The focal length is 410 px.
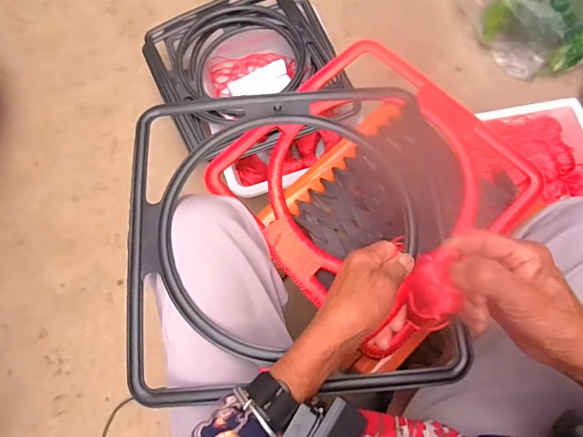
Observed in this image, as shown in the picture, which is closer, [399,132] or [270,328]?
[270,328]

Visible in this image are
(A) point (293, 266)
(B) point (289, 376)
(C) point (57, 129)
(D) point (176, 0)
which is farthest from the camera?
(D) point (176, 0)

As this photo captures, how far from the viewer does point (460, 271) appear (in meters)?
0.327

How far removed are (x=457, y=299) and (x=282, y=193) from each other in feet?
0.912

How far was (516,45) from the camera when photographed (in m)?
0.938

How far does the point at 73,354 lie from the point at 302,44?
2.535 ft

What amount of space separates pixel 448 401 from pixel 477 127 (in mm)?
360

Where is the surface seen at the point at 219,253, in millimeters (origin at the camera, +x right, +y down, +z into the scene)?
(-75, 36, 428)

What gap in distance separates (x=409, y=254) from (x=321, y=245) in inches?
5.67

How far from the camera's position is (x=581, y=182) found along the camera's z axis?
2.450ft

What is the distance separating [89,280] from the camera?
0.838m

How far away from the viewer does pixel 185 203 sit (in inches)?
17.19

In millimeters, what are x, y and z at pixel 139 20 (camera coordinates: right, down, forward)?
(-385, -501, 1043)

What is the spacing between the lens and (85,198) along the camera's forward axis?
2.970ft

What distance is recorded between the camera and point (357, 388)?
38.8 centimetres

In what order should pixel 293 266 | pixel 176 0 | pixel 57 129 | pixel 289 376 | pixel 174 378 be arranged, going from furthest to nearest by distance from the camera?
pixel 176 0 → pixel 57 129 → pixel 293 266 → pixel 174 378 → pixel 289 376

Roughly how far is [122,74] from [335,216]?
0.743 meters

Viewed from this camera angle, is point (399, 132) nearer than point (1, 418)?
Yes

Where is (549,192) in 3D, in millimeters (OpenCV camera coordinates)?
(482, -48, 772)

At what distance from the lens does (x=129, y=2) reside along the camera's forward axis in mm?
1067

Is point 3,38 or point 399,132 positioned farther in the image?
point 3,38

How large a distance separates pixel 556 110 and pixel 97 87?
1.001 m

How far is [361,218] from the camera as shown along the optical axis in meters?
0.539
